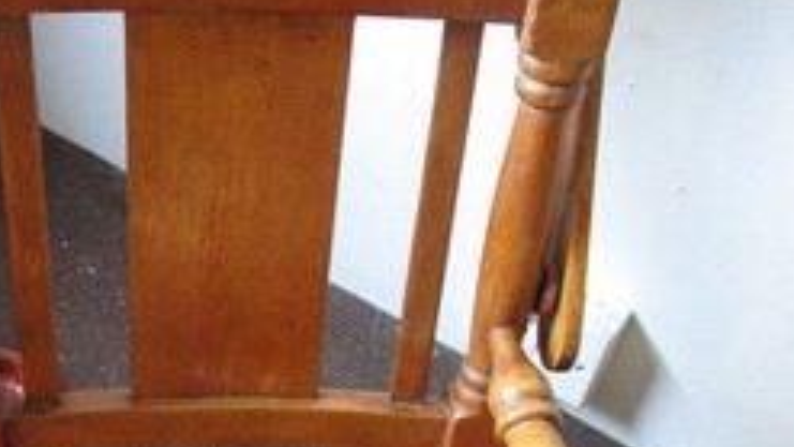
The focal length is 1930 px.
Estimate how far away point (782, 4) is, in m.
1.045
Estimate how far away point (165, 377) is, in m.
0.953
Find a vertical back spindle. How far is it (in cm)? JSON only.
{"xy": [24, 204], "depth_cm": 88.7}
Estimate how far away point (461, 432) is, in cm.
94.3
